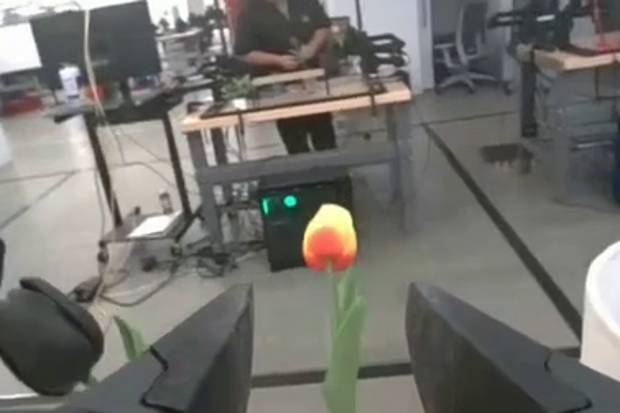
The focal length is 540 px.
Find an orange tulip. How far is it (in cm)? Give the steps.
Position in the image: (331, 241)
Edge pixels: (329, 204), (329, 267)
Apparent size = 267 - 204 = 63 px
True size ~ 4.0 cm
Distance = focal length * true size / apparent size = 540 * 4.0 / 63 = 34.3 cm
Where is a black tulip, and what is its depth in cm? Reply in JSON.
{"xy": [45, 333], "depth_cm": 19.6}
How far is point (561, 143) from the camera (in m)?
3.161
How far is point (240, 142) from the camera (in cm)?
311.6
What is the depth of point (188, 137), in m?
3.040
